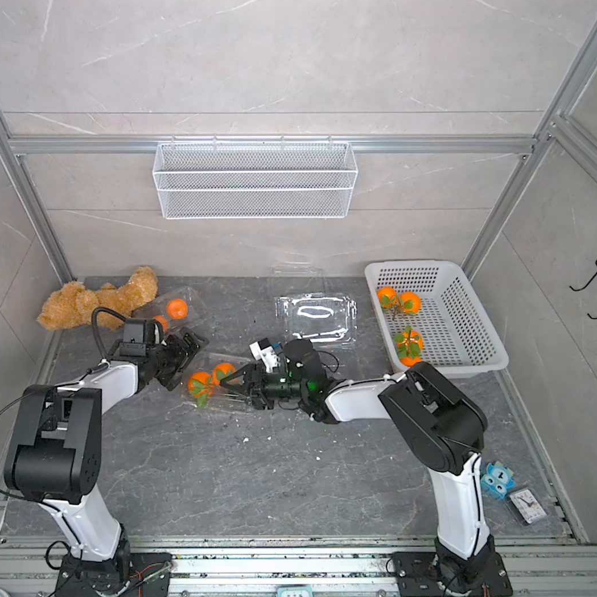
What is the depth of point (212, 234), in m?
1.154
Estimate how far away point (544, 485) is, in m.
0.880
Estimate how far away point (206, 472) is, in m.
0.873
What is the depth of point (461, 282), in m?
1.103
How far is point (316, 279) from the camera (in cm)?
123.7
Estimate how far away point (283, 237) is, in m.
1.161
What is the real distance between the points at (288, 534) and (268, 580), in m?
0.085
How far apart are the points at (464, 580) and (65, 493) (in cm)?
62.2
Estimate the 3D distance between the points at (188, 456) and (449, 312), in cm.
77.8
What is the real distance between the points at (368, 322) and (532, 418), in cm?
44.6
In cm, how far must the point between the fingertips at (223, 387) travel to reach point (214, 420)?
9.5
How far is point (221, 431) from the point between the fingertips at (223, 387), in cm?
10.5
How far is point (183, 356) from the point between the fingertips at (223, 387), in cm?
11.7
